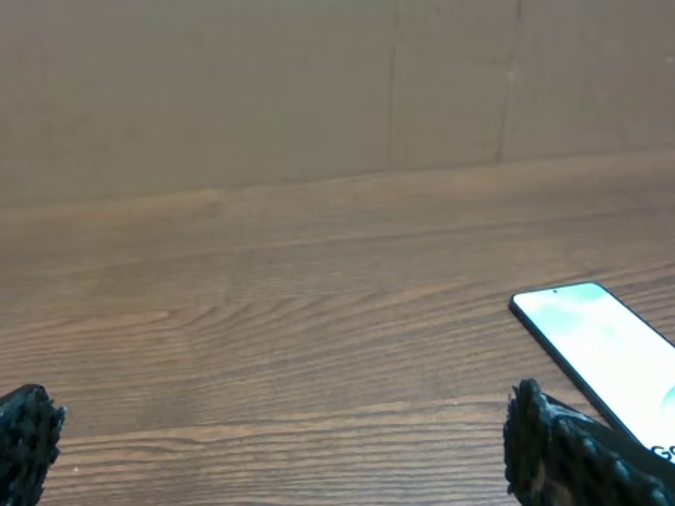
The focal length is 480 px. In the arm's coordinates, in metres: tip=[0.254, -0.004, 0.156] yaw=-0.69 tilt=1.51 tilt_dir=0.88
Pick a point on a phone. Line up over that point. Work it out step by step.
Phone: pixel (659, 398)
Spot straight below the gripper: below the picture
Error right in the picture ≈ 0.213 m
Error up in the picture ≈ 0.132 m
Picture right, in the arm's axes = (cos(yaw), sin(yaw)) = (cos(-0.69), sin(-0.69)) = (0.771, -0.637)
Picture up, in the arm's axes = (-sin(yaw), cos(yaw)) = (0.637, 0.771)
Move = error right · picture right + error up · picture up = 0.213 · (0.771, -0.637) + 0.132 · (0.637, 0.771) = (0.248, -0.034) m
Target = tip + move = (0.254, -0.004) + (0.248, -0.034) = (0.502, -0.038) m
Distance to move = √(0.248² + (-0.034)²) = 0.250 m
Lined up before the move (within 0.02 m)? 0.250 ≥ 0.02, so no
